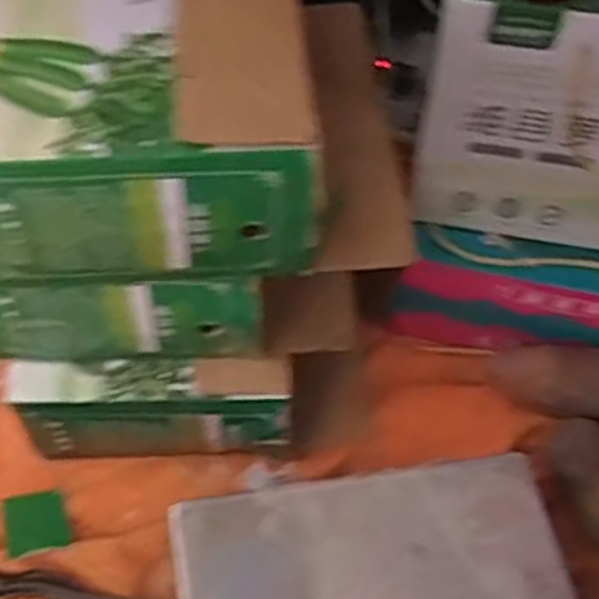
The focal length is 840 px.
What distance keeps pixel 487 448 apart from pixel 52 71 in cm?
60.2

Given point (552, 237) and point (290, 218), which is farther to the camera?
point (552, 237)

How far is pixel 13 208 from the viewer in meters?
0.589

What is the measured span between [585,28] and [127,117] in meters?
0.377

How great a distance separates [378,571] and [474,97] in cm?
42.8

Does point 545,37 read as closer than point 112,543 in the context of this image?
Yes

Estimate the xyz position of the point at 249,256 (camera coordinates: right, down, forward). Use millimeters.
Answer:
(-39, -32, 652)

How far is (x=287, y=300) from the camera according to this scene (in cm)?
97.7

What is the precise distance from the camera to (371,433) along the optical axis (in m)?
0.904

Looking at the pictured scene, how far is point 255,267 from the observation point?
2.180ft

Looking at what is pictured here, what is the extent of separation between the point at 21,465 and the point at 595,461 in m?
0.578

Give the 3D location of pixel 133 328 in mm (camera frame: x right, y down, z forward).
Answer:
(-152, 27, 757)

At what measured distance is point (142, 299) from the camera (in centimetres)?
71.8

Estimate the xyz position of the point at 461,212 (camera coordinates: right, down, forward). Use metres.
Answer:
(0.166, -0.088, 0.891)

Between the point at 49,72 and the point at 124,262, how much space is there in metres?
0.148

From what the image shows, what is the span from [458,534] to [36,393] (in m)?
0.411

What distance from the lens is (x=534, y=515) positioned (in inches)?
30.56

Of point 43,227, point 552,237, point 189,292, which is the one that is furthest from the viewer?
point 552,237

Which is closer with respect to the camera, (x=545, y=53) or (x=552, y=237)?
(x=545, y=53)

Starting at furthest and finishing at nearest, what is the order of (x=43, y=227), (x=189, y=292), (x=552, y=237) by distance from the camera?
(x=552, y=237)
(x=189, y=292)
(x=43, y=227)

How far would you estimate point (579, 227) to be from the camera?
0.880m

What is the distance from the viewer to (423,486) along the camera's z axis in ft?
2.515

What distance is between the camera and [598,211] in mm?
858
